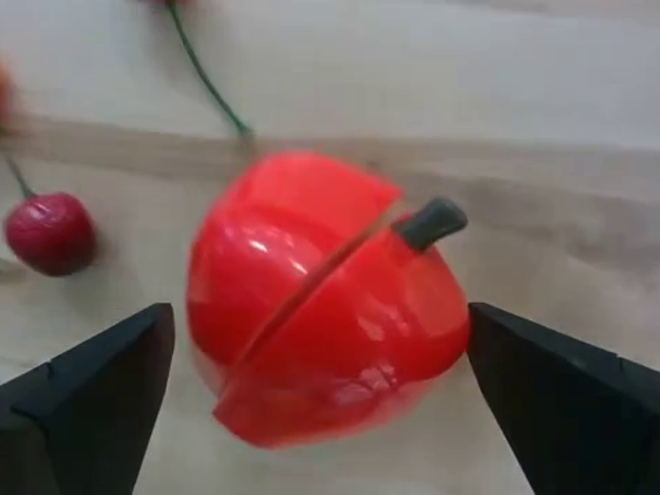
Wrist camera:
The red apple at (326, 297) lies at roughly 7.9 centimetres from the camera.
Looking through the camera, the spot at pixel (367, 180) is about 9.9 centimetres away.
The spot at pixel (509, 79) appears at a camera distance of 12.3 centimetres.
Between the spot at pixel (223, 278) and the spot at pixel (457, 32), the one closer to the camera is the spot at pixel (223, 278).
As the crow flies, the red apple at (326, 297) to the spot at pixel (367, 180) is 3.2 centimetres.
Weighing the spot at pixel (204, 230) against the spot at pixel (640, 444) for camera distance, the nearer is the spot at pixel (640, 444).
